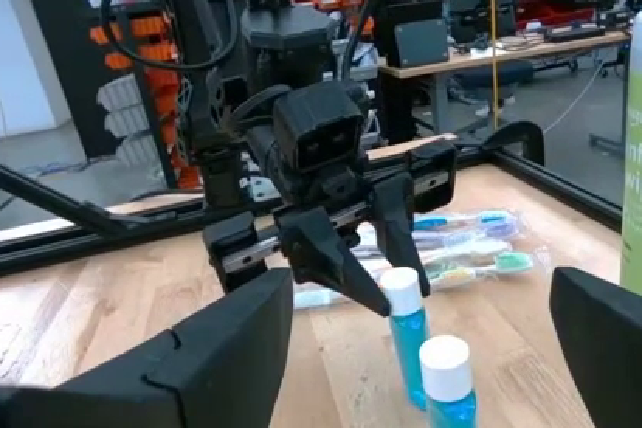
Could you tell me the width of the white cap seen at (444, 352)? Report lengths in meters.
0.021 m
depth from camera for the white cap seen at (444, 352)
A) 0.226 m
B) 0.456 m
A) 0.226 m
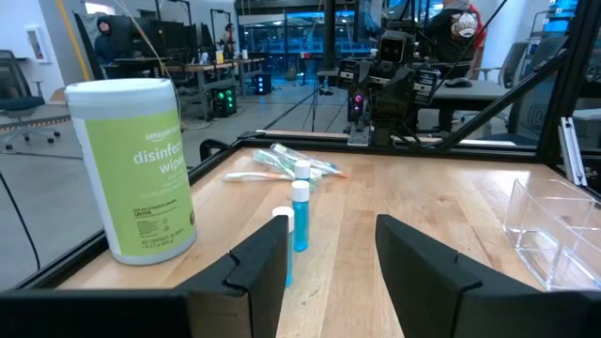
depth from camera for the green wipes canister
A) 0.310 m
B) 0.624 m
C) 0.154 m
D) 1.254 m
A) 0.310 m
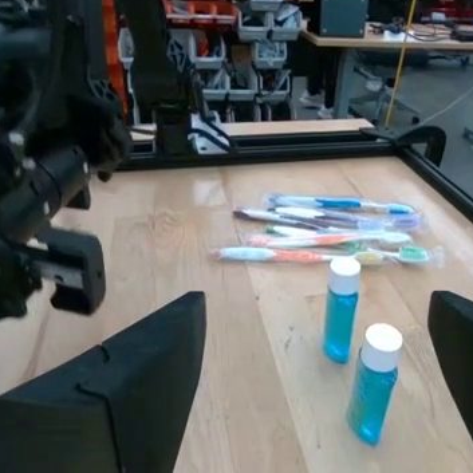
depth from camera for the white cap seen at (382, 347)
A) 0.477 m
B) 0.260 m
B) 0.260 m
